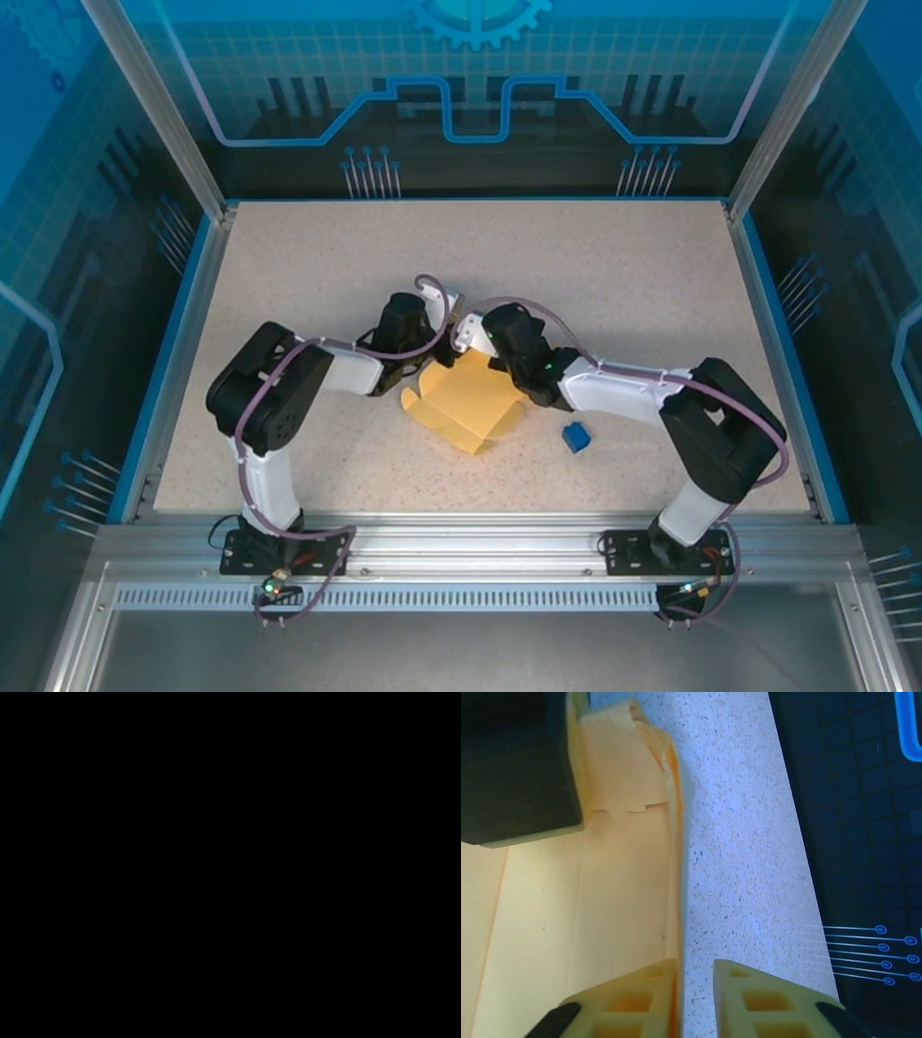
The z-distance from the camera to the dark block located at column 519, row 764 is 6 centimeters.
Lining my fingers up with the dark block located at column 519, row 764 takes a sideways move of 4 centimeters left.
In the camera picture, the vertical way to aim at the dark block located at column 519, row 764 is up.
